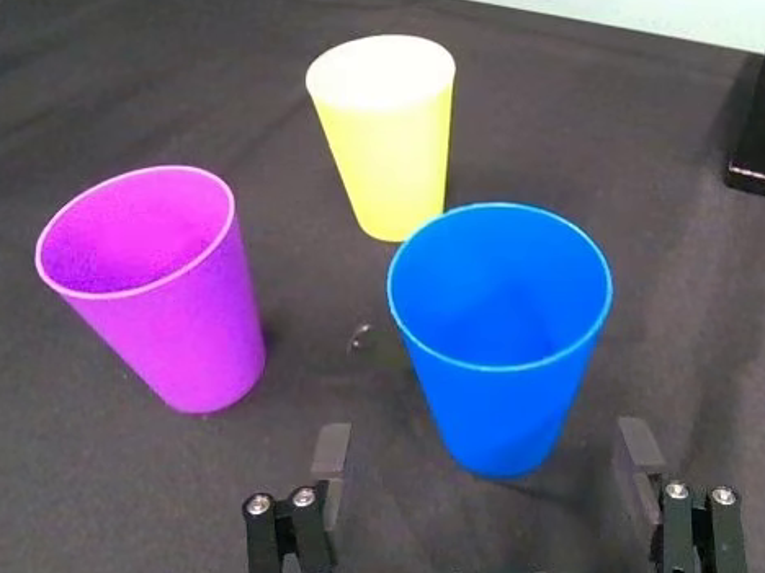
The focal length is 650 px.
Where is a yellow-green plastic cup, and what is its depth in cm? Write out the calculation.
Pixel: (380, 88)
Endpoints: (334, 156), (449, 113)
Size in pixels = sqrt((449 - 334)^2 + (156 - 113)^2) = 123 px
Actual size ≈ 5.3 cm
Depth = focal length * actual size / size in pixels = 650 * 5.3 / 123 = 28.0 cm
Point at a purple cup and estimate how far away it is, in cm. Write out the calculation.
Pixel: (144, 252)
Endpoints: (90, 187), (264, 362)
Size in pixels = sqrt((264 - 90)^2 + (362 - 187)^2) = 247 px
Actual size ≈ 9.2 cm
Depth = focal length * actual size / size in pixels = 650 * 9.2 / 247 = 24.2 cm
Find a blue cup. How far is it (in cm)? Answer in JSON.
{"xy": [499, 289], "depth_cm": 22.7}
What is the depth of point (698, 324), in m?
0.270
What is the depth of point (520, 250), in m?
0.214
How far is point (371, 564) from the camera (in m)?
0.208
